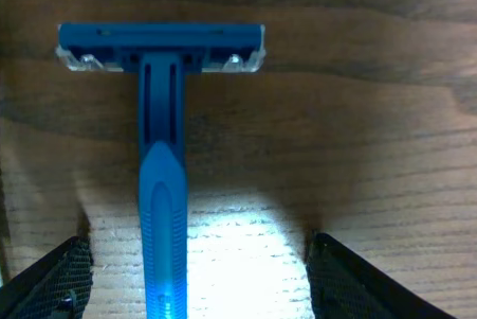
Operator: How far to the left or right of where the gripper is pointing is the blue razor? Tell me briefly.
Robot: Close to 0.5 cm to the left.
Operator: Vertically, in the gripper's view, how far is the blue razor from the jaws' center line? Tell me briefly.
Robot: Jog 5.6 cm up.
